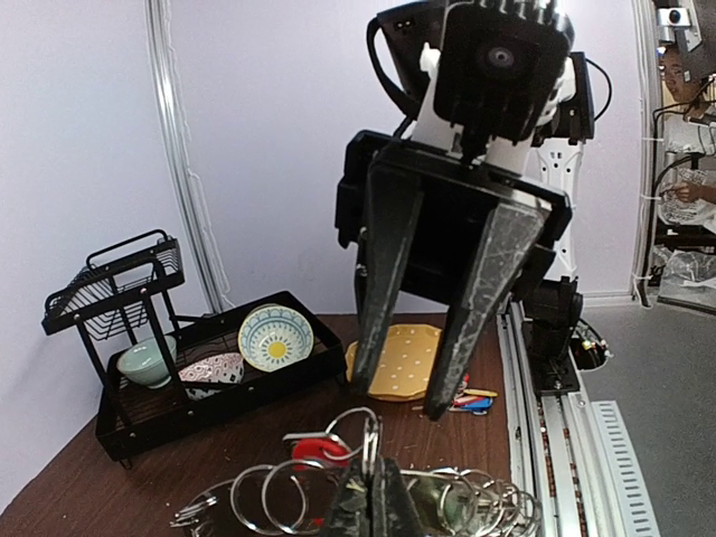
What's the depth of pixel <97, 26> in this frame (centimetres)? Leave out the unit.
52.3
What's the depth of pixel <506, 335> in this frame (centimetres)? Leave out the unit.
64.3
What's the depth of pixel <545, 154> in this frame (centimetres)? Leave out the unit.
44.5
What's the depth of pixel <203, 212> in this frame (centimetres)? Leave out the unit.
85.9
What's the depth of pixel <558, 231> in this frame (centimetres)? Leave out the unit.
14.9
